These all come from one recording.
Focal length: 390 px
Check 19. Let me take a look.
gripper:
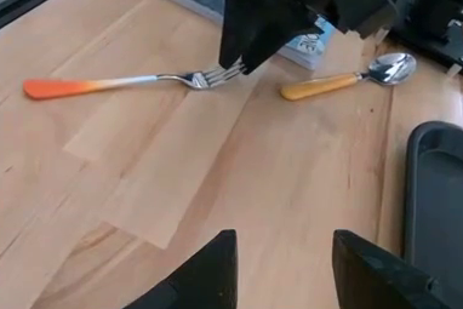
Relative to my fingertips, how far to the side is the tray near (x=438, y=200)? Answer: Close to 6.1 inches to the right.
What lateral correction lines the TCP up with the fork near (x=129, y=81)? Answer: 4.3 inches to the left, approximately.
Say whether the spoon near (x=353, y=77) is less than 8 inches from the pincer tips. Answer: no
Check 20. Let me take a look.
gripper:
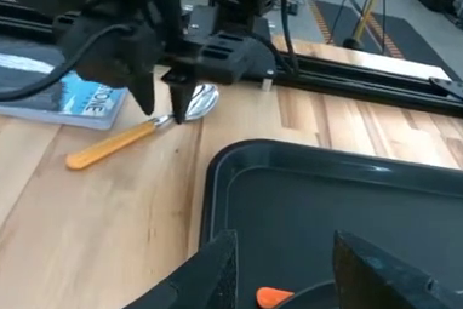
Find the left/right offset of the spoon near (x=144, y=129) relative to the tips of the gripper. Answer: My estimate is 4.8 inches to the left.
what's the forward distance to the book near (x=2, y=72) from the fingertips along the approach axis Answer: The book near (x=2, y=72) is 13.3 inches ahead.
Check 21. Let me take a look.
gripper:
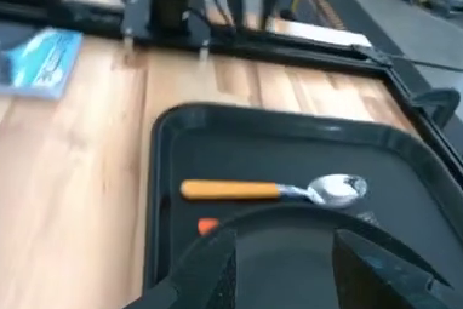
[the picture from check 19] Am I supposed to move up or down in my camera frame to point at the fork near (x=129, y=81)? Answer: It's up.
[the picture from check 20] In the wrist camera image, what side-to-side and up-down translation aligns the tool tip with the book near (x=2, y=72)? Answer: Move 11.1 inches to the left and 0.5 inches up.
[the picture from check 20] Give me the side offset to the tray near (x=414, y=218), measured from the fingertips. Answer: About 6.0 inches to the right, I think.
